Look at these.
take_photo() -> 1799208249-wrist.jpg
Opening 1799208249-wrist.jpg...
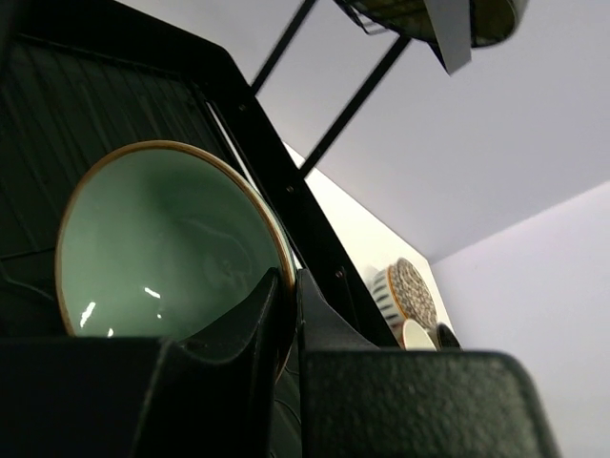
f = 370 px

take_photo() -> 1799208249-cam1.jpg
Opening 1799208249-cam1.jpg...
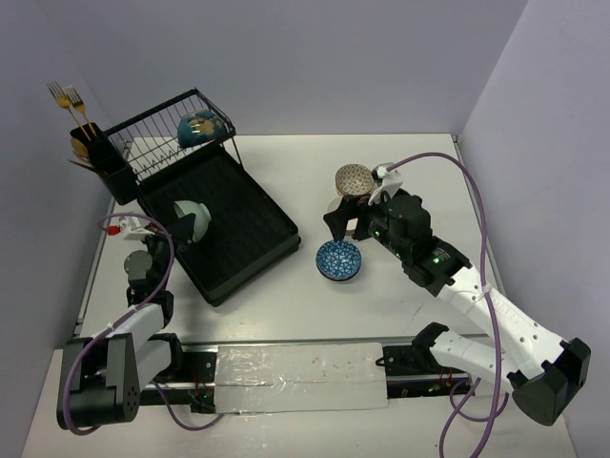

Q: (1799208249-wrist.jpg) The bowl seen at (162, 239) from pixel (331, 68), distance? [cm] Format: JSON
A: {"answer_cm": 45.2}
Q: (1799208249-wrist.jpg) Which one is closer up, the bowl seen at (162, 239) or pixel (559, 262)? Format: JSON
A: {"answer": "bowl seen at (162, 239)"}
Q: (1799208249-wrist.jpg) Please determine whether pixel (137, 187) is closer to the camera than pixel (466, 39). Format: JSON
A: {"answer": true}
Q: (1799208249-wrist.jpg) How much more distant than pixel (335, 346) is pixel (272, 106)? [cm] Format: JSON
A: {"answer_cm": 54.2}
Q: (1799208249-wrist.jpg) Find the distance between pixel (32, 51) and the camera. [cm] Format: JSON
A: {"answer_cm": 26.8}
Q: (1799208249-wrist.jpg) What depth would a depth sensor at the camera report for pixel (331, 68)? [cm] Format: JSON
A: {"answer_cm": 54.1}
